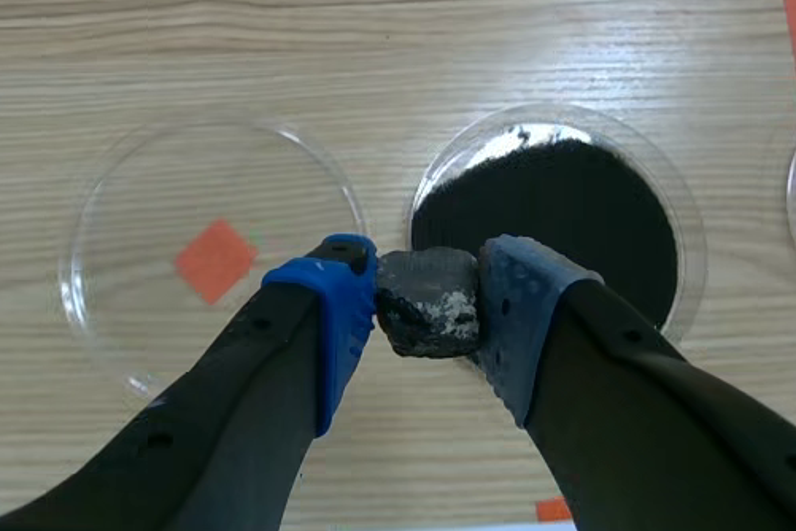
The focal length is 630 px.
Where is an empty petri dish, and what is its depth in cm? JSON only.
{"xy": [161, 221], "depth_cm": 19.3}
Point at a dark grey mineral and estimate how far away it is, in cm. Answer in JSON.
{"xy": [425, 310], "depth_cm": 14.9}
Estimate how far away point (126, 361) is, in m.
0.18
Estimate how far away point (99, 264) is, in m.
0.19
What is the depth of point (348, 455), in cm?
18.2
